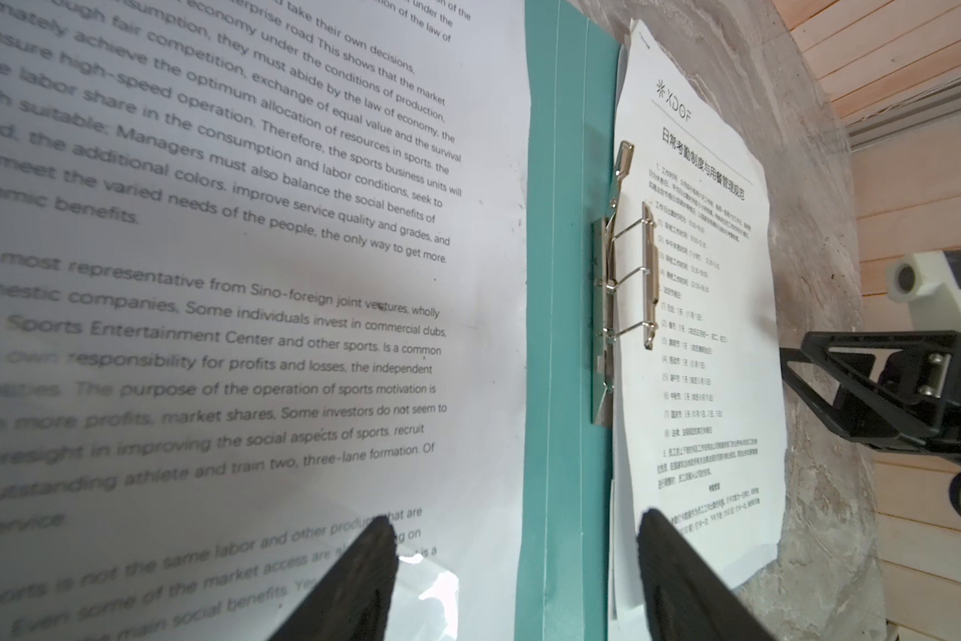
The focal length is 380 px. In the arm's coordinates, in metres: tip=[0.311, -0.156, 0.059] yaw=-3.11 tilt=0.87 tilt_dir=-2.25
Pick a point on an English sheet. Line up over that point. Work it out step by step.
English sheet: pixel (251, 297)
Spot straight below the gripper: (431, 492)
Gap right in the picture ≈ -0.056 m
Gap up in the picture ≈ 0.058 m
Picture right, in the arm's axes = (cos(yaw), sin(yaw)) = (cos(-3.11), sin(-3.11)) = (-1.000, -0.032)
Picture up, in the arm's axes = (-sin(yaw), cos(yaw)) = (0.032, -1.000)
Move = gap right × picture right + gap up × picture up = -0.056 × (-1.000, -0.032) + 0.058 × (0.032, -1.000) = (0.058, -0.056) m
Goal = tip + move = (0.311, -0.156) + (0.058, -0.056) = (0.369, -0.212) m
Length of the move = √(0.058² + (-0.056)²) = 0.081 m
Lined up already (within 0.02 m)? 0.081 ≥ 0.02, so no
